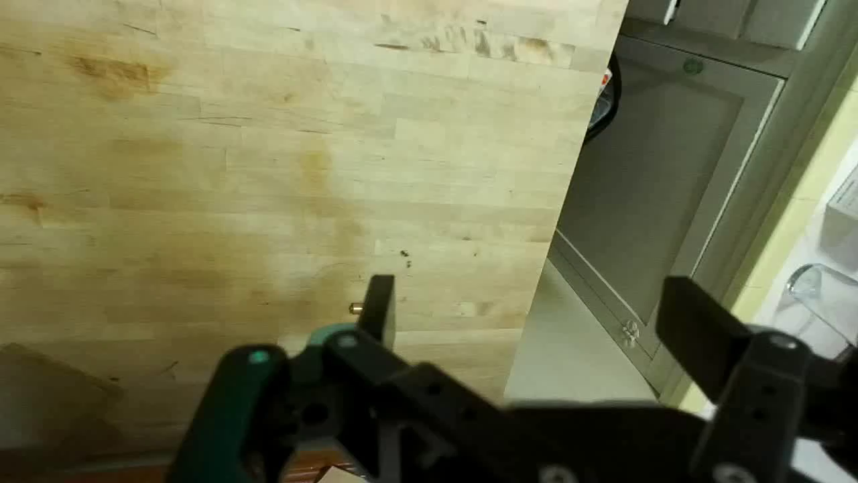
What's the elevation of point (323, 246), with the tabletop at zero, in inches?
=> 0.0
